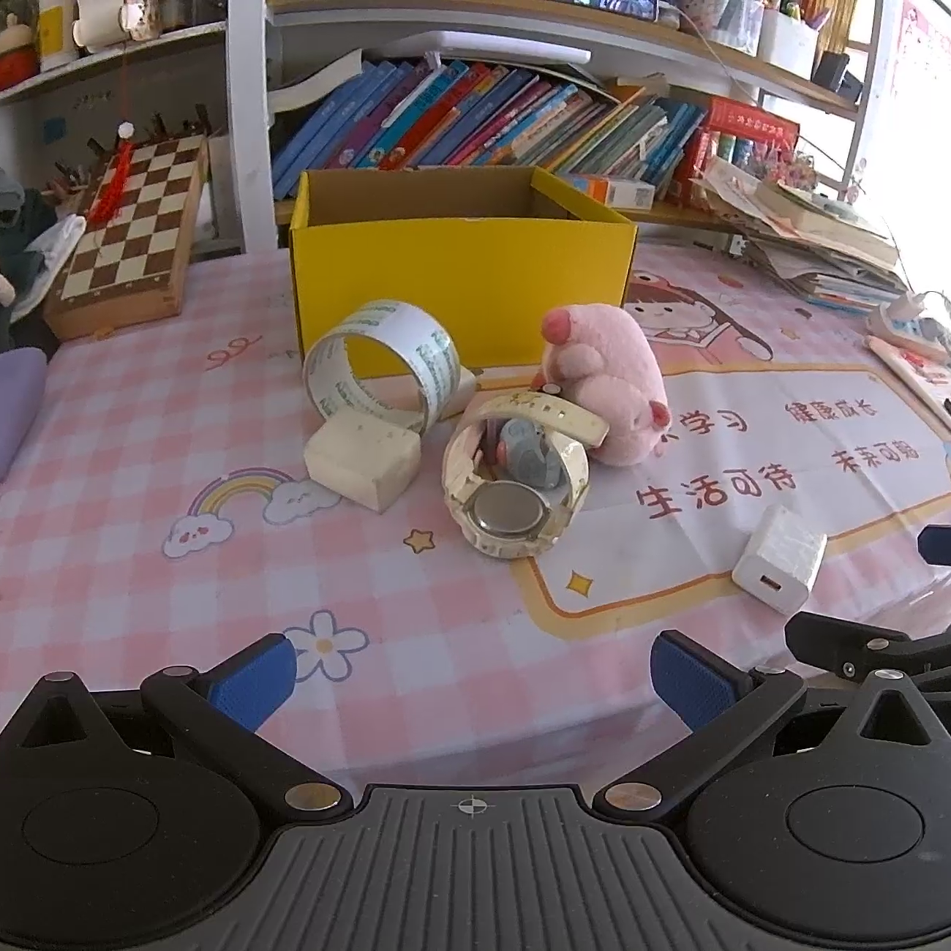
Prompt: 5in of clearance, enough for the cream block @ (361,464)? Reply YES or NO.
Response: YES

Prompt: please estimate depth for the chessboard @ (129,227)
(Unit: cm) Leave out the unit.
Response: 42.5

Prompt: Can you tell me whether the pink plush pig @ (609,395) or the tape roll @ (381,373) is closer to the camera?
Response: pink plush pig

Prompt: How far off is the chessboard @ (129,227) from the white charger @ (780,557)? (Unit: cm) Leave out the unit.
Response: 62.6

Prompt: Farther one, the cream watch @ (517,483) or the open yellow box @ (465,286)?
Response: open yellow box

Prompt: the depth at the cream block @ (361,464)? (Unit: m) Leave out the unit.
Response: 0.278

